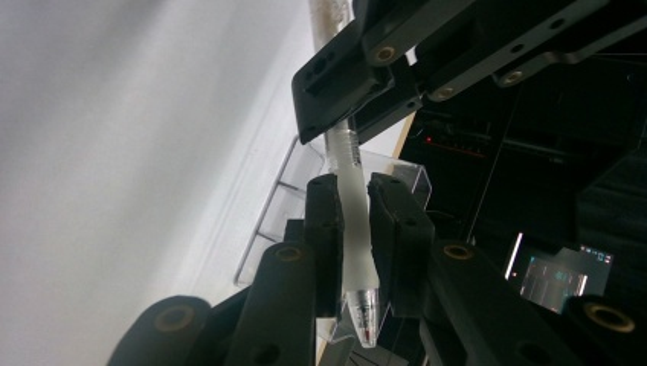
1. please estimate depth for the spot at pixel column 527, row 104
About 165.0 cm from the camera.
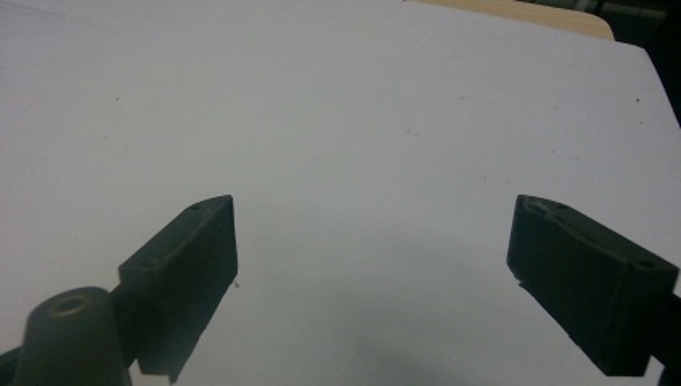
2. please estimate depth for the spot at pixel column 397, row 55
About 26.9 cm from the camera.
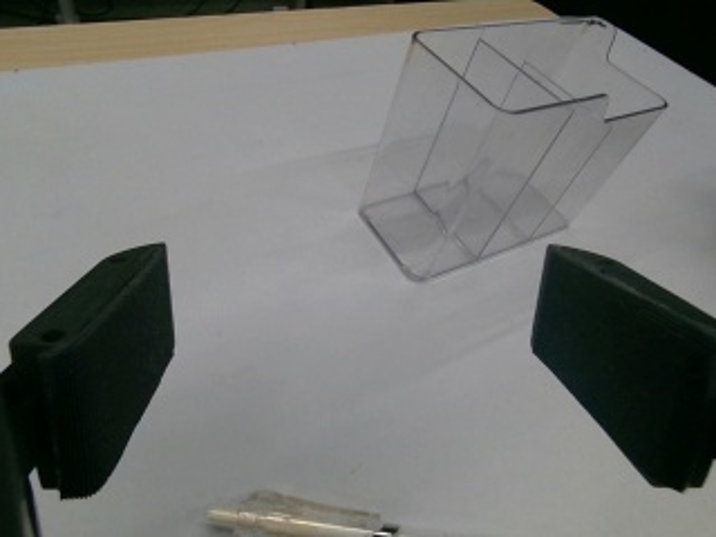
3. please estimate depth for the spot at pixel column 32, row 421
About 6.3 cm from the camera.
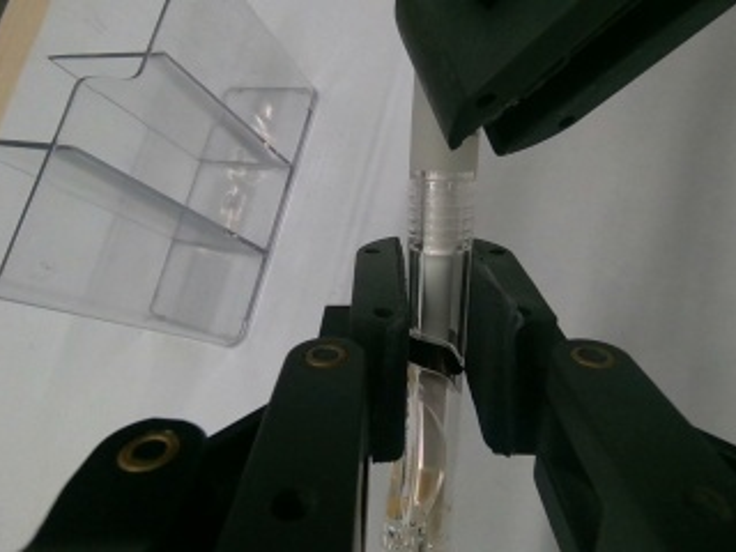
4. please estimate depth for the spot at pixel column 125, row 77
About 15.7 cm from the camera.
